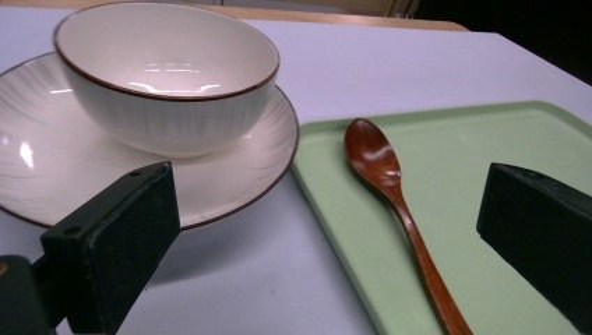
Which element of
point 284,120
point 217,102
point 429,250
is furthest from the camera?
point 284,120

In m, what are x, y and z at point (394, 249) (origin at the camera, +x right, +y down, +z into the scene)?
(0.061, 0.051, 0.188)

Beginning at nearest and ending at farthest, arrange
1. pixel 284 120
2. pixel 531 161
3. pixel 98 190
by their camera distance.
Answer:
pixel 98 190 < pixel 284 120 < pixel 531 161

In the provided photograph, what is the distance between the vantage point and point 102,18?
18.0 cm

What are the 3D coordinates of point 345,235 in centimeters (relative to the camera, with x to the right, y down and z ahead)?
(3.1, 4.2, 18.8)

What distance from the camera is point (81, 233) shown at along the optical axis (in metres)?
0.06

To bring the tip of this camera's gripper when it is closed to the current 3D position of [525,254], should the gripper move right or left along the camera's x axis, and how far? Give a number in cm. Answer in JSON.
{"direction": "right", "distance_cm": 4.8}

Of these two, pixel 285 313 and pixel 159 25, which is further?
pixel 159 25

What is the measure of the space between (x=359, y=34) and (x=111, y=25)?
34.1 centimetres

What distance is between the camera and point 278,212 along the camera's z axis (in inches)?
7.58

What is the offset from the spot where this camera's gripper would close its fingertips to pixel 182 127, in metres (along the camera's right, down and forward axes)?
(-0.063, -0.026, 0.030)

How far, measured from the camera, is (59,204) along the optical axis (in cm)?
15.5

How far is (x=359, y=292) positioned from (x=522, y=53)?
0.60 m

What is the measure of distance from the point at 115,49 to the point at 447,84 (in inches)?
14.27

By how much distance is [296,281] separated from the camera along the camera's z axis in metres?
0.16

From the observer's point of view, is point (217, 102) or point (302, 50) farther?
point (302, 50)

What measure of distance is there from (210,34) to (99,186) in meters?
0.12

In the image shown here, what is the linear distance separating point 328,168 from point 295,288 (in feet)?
0.31

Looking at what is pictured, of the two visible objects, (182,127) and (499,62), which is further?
(499,62)

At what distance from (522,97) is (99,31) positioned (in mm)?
484

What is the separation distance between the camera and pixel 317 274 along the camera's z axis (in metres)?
0.17

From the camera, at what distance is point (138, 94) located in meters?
0.13

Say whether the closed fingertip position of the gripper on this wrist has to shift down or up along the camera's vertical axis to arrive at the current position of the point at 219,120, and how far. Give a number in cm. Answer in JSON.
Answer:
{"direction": "up", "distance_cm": 3.0}

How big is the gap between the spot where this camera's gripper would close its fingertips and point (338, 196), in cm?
9.8

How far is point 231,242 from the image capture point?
17.2 cm

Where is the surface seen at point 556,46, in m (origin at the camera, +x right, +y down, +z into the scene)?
(0.887, -0.413, 1.026)

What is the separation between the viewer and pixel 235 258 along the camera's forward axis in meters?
0.17
